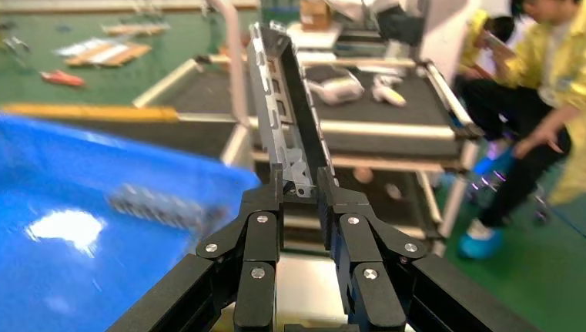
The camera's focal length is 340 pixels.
the spot at pixel [465, 48] observed depth (metres): 1.76
line length the spot at pixel [267, 243] to the spot at pixel [565, 266] (metres): 1.88
excess range of the spot at pixel [534, 38] relative to the spot at pixel [267, 243] (metres): 1.31
lens-to-spot at pixel [226, 300] distance (metres): 0.11
lens-to-spot at pixel [413, 128] distance (metres): 0.99
the spot at pixel [496, 245] range from camera (metres): 1.50
